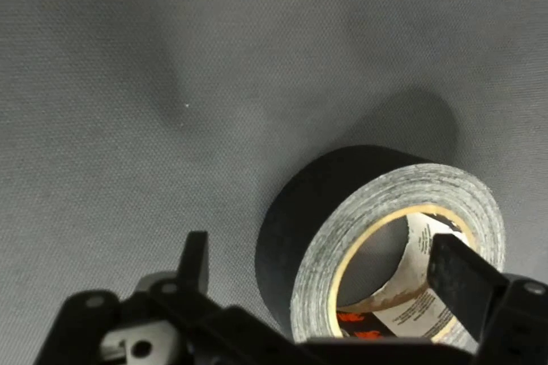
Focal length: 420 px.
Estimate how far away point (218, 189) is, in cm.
21.1
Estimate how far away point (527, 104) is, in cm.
25.3
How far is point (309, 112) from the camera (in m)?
0.212
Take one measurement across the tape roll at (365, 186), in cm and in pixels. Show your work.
True span: about 12.7 cm
Edges: (257, 241), (504, 248)
Span in pixels = sqrt((504 - 257)^2 + (248 - 241)^2) = 247 px
